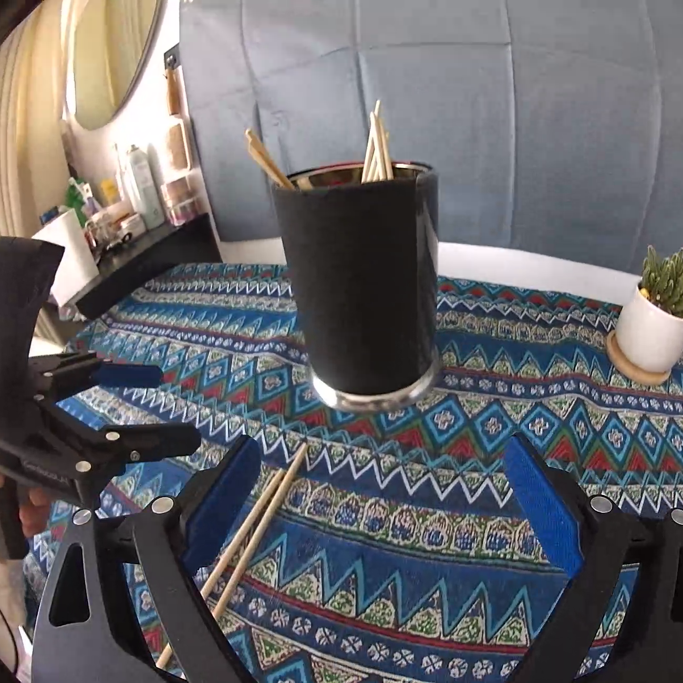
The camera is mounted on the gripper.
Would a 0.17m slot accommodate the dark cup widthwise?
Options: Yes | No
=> Yes
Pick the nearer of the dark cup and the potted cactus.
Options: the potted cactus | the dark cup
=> the dark cup
